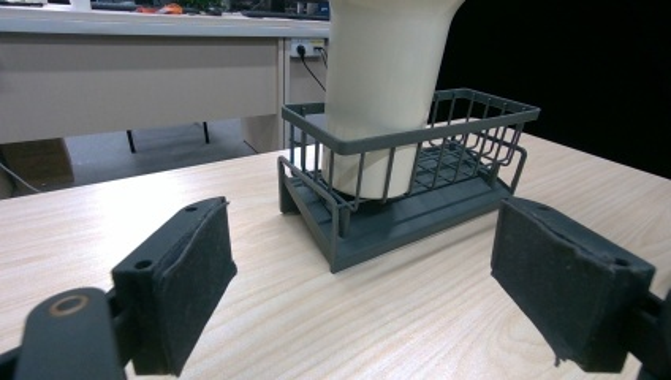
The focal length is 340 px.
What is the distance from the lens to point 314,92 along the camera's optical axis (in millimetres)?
1726

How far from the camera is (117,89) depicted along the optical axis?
125.5 cm

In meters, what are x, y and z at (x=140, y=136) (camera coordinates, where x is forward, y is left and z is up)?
(2.113, 1.209, 0.331)

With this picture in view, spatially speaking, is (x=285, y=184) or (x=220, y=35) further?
(x=220, y=35)

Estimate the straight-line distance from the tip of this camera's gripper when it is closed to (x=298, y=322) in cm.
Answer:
13.4

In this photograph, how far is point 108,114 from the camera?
1.276m

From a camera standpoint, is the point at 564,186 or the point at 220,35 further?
the point at 220,35

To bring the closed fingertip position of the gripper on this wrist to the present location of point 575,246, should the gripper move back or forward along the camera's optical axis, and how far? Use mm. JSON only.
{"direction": "back", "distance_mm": 42}

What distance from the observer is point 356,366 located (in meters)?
0.194

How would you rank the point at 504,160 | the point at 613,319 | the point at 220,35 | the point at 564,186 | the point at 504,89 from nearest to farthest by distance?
the point at 613,319
the point at 504,160
the point at 564,186
the point at 504,89
the point at 220,35

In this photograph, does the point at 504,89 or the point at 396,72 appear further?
the point at 504,89

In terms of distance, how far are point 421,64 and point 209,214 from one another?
18.2 cm

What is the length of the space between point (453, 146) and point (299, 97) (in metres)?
1.403

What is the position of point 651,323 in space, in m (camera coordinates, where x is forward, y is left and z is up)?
(0.062, -0.057, -0.024)

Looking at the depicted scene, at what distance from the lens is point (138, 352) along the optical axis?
69mm

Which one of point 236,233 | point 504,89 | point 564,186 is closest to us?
point 236,233

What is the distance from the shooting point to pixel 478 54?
3.510ft

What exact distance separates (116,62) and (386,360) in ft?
4.638

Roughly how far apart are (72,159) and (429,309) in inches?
84.17

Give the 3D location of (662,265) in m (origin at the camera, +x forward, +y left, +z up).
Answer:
(0.297, -0.284, -0.065)

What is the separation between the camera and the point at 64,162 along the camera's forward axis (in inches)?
61.69

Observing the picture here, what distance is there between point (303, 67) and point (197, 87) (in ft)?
1.633

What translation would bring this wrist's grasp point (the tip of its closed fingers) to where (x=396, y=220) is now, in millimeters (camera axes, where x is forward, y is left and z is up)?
(183, -43, -19)

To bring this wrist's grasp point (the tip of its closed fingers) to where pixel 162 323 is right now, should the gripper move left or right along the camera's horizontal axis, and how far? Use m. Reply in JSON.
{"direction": "left", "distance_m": 0.044}

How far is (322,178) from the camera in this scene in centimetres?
29.6

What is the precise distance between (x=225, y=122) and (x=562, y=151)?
89.81 inches

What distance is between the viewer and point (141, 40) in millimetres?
1226
